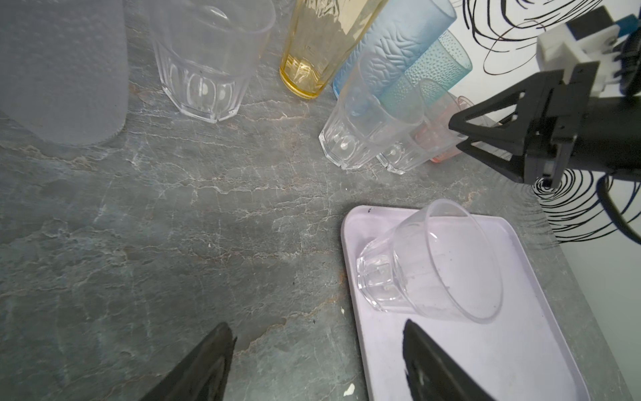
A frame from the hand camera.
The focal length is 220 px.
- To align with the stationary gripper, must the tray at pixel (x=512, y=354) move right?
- No
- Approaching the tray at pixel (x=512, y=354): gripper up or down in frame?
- Down
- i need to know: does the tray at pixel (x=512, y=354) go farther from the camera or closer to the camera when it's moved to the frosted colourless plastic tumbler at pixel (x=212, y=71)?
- Closer
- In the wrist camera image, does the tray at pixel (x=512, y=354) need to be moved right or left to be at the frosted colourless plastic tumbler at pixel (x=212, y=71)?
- Left
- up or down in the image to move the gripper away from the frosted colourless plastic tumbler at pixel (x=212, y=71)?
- Down
